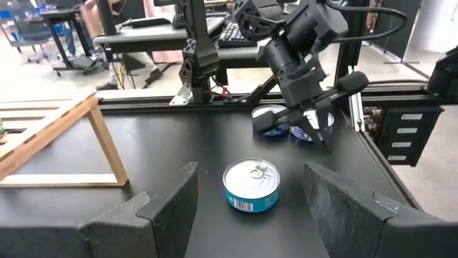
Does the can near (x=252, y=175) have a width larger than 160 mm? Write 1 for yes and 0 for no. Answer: 0
